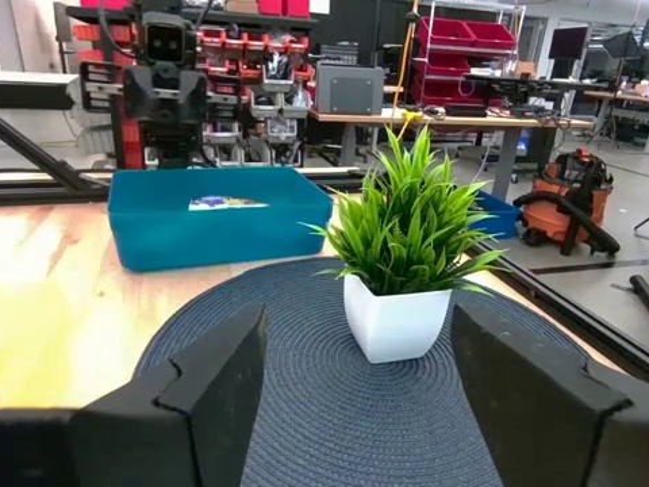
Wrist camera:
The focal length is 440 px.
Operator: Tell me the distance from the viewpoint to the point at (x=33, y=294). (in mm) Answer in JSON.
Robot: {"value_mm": 424}
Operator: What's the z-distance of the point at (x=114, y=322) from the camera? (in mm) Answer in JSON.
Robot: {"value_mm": 390}
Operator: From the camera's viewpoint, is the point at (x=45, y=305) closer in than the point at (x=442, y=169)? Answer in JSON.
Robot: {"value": false}
